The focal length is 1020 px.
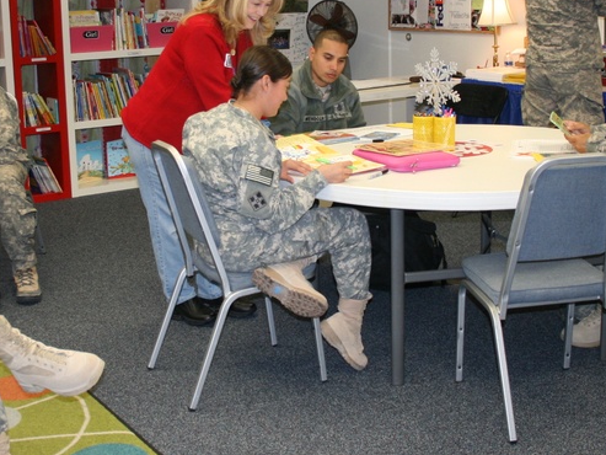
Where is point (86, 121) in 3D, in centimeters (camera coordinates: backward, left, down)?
(-658, 142, -70)

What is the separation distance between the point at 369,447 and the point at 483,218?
146 centimetres

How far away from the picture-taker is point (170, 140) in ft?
12.5

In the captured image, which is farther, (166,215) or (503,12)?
(503,12)

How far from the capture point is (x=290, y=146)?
3.82 m

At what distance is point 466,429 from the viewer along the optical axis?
3156 millimetres

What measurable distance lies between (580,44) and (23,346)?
142 inches

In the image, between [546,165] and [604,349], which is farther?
[604,349]

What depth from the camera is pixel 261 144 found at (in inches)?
123

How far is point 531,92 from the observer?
5574 mm

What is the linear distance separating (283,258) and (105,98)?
3.74 m

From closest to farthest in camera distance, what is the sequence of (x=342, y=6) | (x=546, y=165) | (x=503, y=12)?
(x=546, y=165) < (x=503, y=12) < (x=342, y=6)

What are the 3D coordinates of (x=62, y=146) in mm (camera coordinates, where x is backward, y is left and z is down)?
(-6529, 1567, -523)

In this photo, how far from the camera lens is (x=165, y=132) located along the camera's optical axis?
150 inches

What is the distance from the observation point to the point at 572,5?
5268mm

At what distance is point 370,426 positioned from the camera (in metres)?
3.19

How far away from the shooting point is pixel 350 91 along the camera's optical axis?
4493 millimetres

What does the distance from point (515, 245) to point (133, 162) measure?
1.63 metres

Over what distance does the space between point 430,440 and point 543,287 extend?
566 millimetres

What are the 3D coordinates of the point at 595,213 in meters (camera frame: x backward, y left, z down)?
(-2.97, -0.84, -0.04)

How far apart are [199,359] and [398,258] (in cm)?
89

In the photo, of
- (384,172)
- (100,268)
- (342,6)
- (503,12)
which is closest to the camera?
(384,172)

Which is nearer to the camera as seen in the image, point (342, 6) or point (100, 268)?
point (100, 268)
